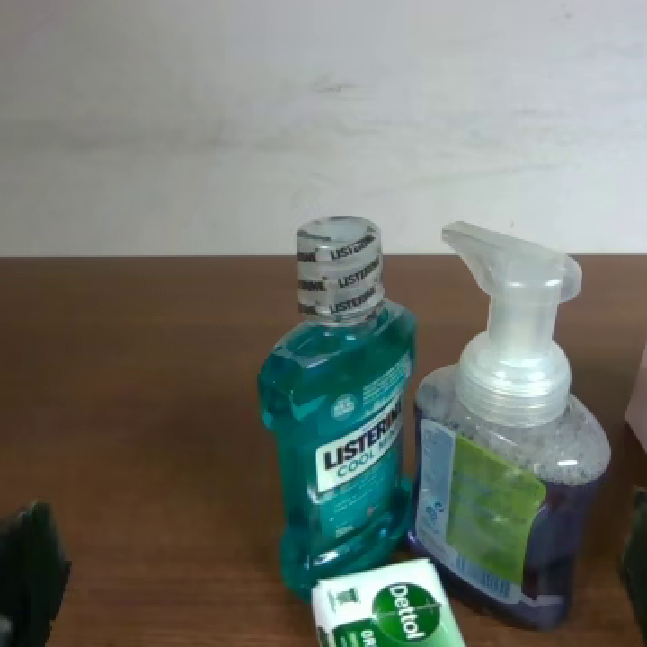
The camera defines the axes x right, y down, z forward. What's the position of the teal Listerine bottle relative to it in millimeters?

[-4, 41, 225]

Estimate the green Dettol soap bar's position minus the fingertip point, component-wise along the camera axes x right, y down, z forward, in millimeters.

[19, 82, 140]

